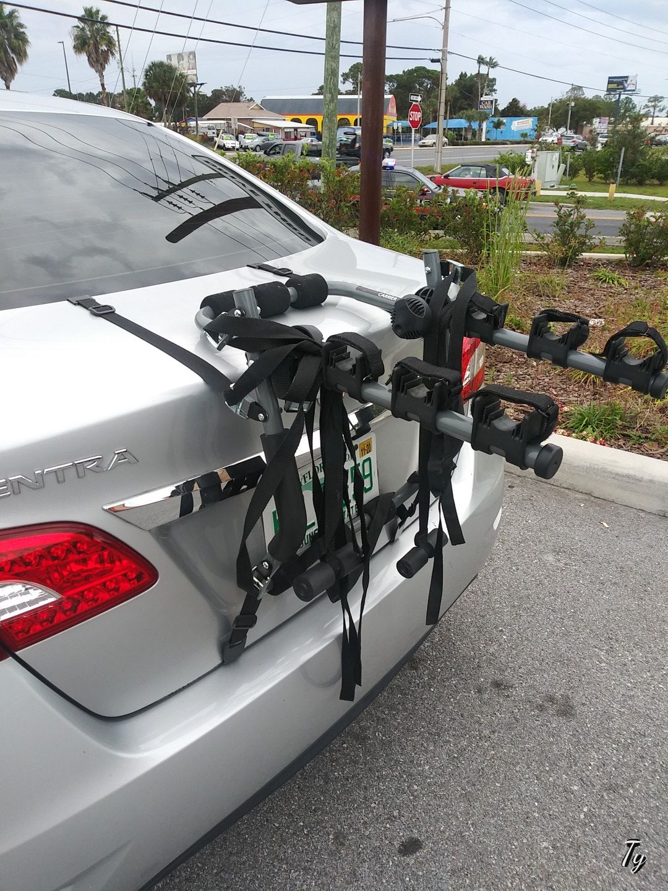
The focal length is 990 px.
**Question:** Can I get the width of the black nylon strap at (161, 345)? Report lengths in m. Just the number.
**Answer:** 0.02

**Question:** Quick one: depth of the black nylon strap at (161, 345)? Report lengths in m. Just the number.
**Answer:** 1.85

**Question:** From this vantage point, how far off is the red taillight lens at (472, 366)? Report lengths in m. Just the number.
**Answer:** 2.48

